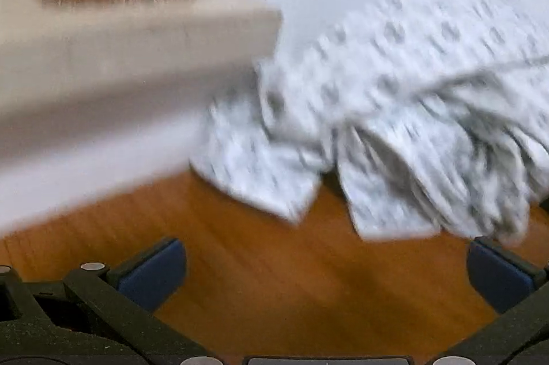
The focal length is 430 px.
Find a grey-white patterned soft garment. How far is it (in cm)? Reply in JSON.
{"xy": [444, 110], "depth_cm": 26.4}
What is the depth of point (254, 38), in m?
0.225
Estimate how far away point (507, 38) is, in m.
0.261
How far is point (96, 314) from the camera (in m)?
0.072
